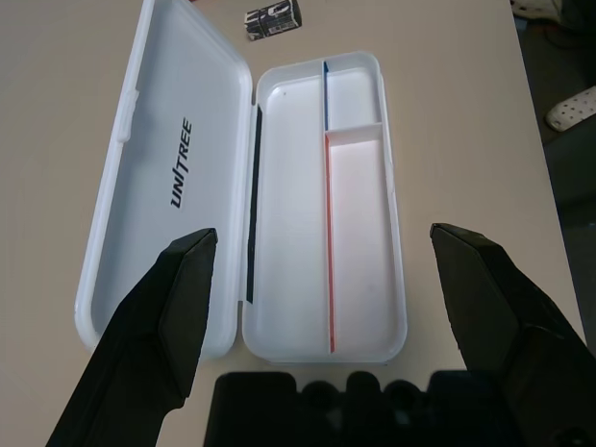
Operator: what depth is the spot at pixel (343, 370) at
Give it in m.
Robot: 0.195 meters or so.
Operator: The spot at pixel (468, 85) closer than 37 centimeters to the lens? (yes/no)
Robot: Yes.
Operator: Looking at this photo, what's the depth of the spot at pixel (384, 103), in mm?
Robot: It's roughly 251 millimeters from the lens.
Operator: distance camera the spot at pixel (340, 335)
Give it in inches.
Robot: About 7.9 inches from the camera.
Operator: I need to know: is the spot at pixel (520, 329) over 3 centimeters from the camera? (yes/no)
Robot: Yes.
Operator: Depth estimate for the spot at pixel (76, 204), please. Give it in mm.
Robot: That's 279 millimeters.
